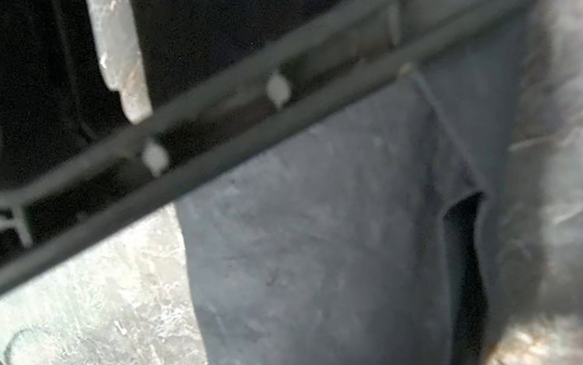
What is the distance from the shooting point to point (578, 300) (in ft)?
0.213

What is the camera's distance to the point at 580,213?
2.48 inches

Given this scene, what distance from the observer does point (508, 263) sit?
7.1 cm

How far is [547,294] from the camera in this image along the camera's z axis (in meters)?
0.068

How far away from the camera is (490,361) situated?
7.7cm

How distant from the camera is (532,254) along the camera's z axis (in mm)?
69

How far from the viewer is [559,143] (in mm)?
63

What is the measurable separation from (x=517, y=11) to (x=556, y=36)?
0.011m

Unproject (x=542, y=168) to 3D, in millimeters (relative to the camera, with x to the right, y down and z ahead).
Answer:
(35, -2, 65)

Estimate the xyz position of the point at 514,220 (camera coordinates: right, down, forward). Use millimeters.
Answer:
(33, 5, 70)

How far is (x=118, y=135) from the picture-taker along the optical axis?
0.053 metres

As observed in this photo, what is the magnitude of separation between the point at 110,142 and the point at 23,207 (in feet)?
0.035

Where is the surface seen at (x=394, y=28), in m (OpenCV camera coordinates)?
(0.012, -0.016, 0.055)

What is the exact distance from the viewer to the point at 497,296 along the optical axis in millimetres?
72
